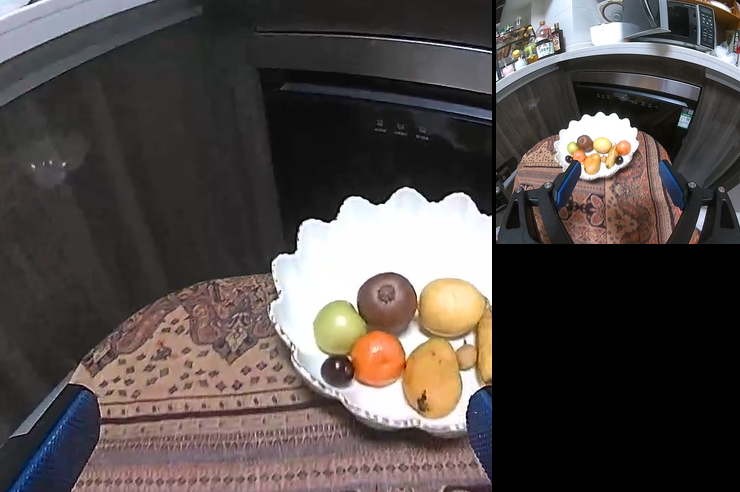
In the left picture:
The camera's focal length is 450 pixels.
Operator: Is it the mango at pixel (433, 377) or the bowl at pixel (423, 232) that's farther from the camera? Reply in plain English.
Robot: The bowl is further away.
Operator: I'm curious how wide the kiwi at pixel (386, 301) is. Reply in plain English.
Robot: I'd say 2.1 inches.
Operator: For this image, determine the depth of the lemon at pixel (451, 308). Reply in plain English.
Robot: The camera is 14.8 inches from the lemon at pixel (451, 308).
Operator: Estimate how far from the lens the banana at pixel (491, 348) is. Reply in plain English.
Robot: Its depth is about 13.9 inches.
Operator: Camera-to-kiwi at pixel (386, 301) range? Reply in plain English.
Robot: That's 14.8 inches.
